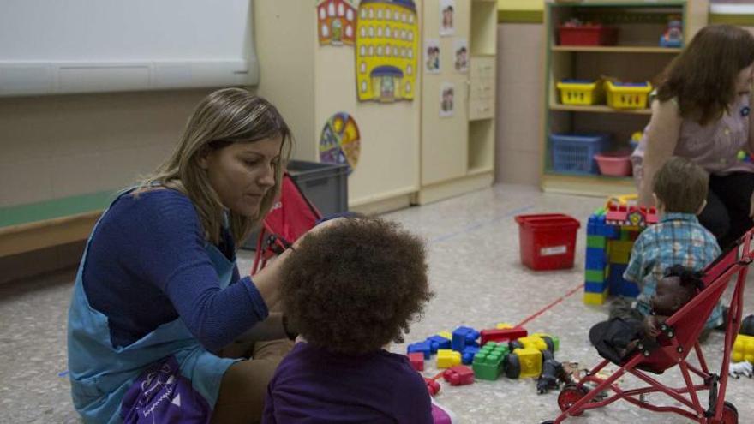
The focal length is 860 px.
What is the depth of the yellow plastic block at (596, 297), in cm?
347.7
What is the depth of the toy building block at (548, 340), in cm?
294.5
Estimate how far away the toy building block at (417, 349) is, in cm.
290.8
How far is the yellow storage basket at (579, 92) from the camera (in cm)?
597.7
